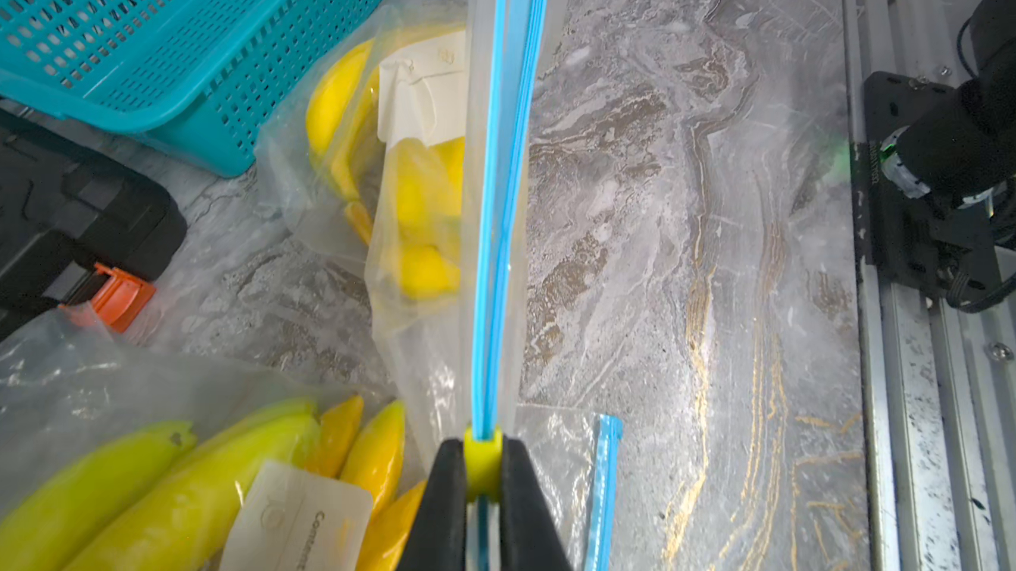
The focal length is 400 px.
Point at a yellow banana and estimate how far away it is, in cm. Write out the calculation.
Location: (48, 528)
Endpoints: (35, 492), (85, 543)
Size in pixels = √((85 - 35)² + (543 - 492)²) = 71 px
True size ≈ 2.9 cm
Depth = focal length · true size / size in pixels = 400 · 2.9 / 71 = 16.3 cm
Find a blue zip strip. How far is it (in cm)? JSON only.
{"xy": [596, 570], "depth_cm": 21.6}
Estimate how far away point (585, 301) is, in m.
0.282
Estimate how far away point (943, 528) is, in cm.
22.2
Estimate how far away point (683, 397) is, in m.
0.254
